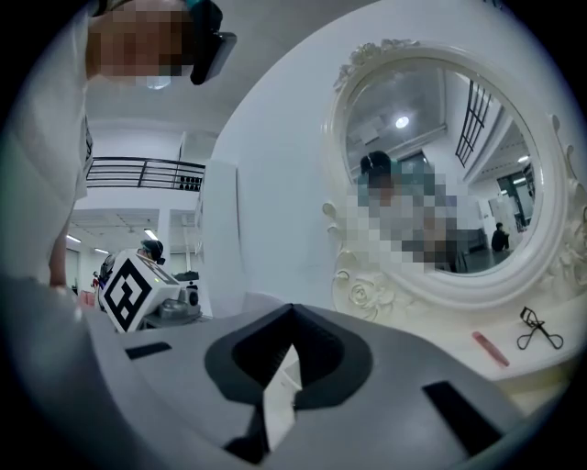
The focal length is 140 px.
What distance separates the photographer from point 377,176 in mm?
279

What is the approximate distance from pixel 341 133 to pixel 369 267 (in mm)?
358

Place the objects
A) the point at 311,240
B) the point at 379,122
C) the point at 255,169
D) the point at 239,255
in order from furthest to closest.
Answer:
1. the point at 239,255
2. the point at 255,169
3. the point at 311,240
4. the point at 379,122

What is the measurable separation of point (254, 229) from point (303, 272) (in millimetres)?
427

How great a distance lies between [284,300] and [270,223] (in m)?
0.355

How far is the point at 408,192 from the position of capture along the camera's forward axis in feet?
0.762

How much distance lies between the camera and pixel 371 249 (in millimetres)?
257

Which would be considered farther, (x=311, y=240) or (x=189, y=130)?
(x=189, y=130)

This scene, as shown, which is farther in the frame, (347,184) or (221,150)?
(221,150)

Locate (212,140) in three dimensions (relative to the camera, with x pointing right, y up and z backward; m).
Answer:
(-2.849, 3.237, -3.737)

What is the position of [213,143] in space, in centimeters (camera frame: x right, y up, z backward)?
(-284.5, 317.3, -381.5)

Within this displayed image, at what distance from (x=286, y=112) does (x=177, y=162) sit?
156.01 inches

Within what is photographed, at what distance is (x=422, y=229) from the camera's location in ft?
0.694

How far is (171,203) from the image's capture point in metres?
2.248

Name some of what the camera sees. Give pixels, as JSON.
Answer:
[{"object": "oval mirror", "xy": [448, 165]}]

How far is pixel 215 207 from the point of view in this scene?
2.916ft

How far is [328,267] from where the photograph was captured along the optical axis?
40.0 cm

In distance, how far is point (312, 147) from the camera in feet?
1.449
